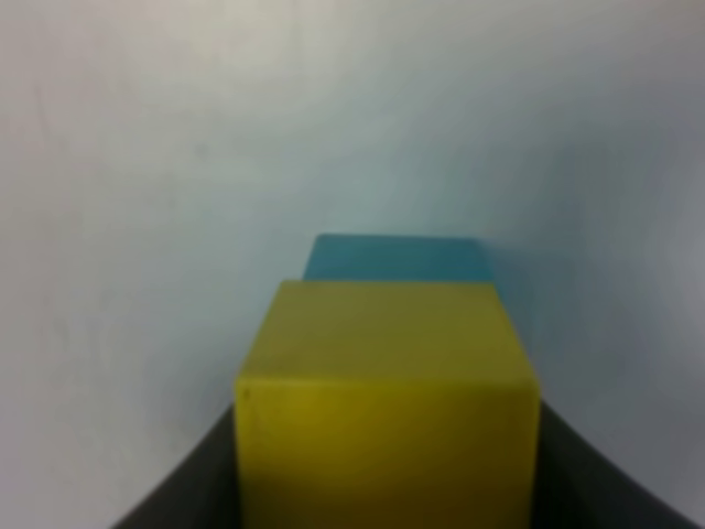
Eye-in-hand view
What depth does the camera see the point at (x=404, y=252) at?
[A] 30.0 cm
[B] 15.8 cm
[B] 15.8 cm
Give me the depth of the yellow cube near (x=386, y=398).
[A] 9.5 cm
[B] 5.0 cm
[A] 9.5 cm
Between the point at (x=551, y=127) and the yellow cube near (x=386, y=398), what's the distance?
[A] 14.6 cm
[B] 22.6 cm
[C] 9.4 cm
[C] 9.4 cm
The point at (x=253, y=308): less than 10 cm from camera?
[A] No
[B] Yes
[A] No
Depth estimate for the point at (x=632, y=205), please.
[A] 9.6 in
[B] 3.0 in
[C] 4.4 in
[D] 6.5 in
[D] 6.5 in
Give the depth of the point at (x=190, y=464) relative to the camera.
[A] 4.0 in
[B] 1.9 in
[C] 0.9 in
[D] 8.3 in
[A] 4.0 in
